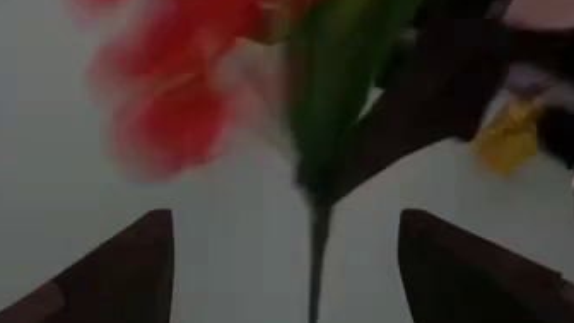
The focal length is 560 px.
depth from camera for the point at (219, 199)
(in millimetres) Reply in plain English. The range from the camera to the point at (219, 199) is 497 mm.
Which would the camera see as farther away: the point at (67, 89) or the point at (571, 255)? Reply in plain English. Depth comparison of the point at (67, 89) and the point at (571, 255): the farther is the point at (571, 255).
Quick one: the point at (45, 264) or the point at (562, 214), which is farther out from the camera? Reply in plain English. Of the two, the point at (562, 214) and the point at (45, 264), the farther is the point at (562, 214).
